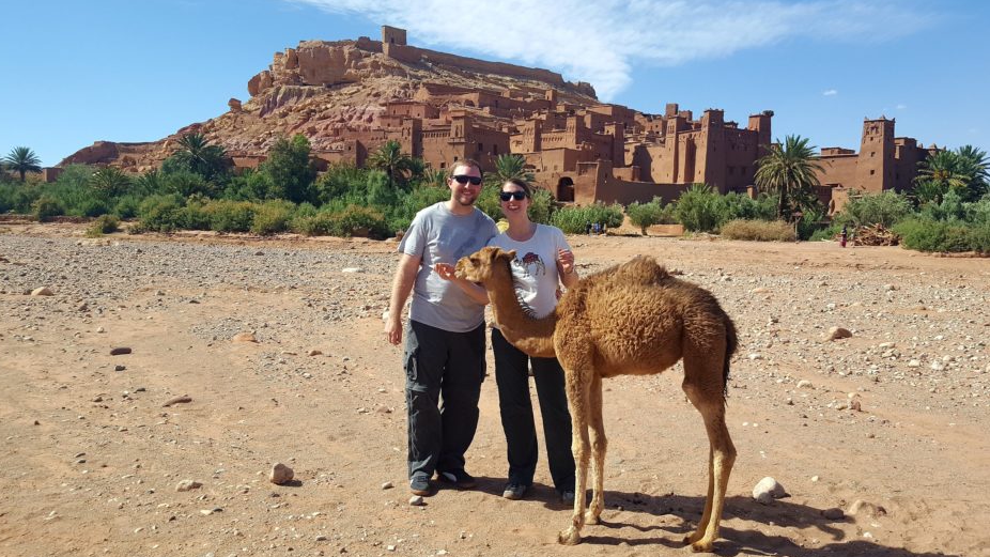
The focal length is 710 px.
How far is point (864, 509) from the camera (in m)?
4.352
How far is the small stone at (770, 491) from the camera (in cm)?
452.7
